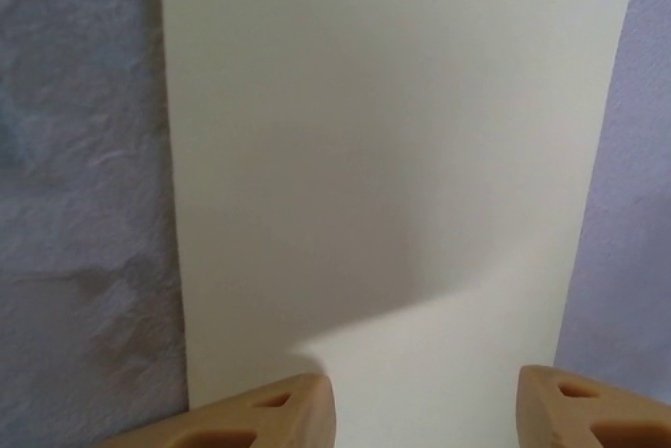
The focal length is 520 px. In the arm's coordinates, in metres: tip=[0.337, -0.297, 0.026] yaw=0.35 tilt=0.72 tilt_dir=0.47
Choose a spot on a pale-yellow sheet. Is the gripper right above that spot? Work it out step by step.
Pale-yellow sheet: at (395, 126)
Going straight down, the gripper lands at: (384, 363)
Error right in the image ≈ 0.001 m
Error up in the image ≈ 0.047 m
Image right, in the arm's axes = (cos(yaw), sin(yaw)) = (cos(0.35), sin(0.35)) = (0.939, 0.343)
Image up, in the arm's axes = (-sin(yaw), cos(yaw)) = (-0.343, 0.939)
Move = error right × image right + error up × image up = 0.001 × (0.939, 0.343) + 0.047 × (-0.343, 0.939) = (-0.015, 0.044) m
Goal = tip + move = (0.337, -0.297) + (-0.015, 0.044) = (0.322, -0.253) m
Distance to move = √((-0.015)² + 0.044²) = 0.046 m
Lined up (within 0.02 m)? 0.046 ≥ 0.02, so no
